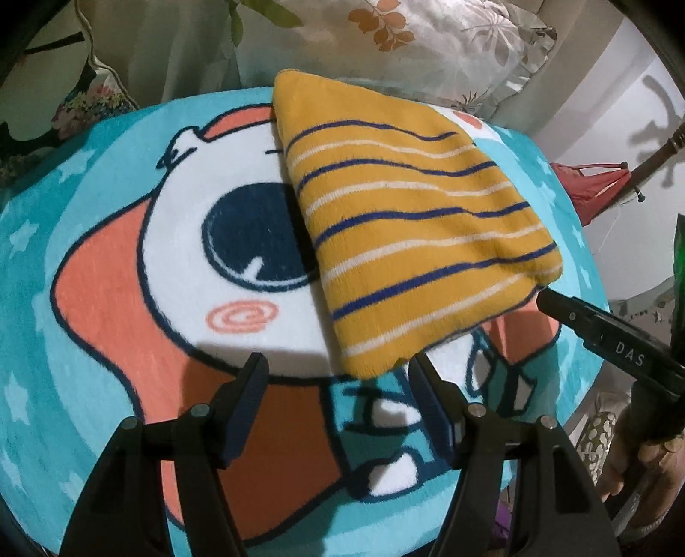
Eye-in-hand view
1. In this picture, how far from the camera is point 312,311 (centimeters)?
17.7 cm
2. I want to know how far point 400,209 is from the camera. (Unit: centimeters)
15.1 cm
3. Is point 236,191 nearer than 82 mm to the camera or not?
No
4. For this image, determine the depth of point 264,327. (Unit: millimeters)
165 mm
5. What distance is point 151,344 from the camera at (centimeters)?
14.0 cm
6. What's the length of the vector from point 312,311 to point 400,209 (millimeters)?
88 mm
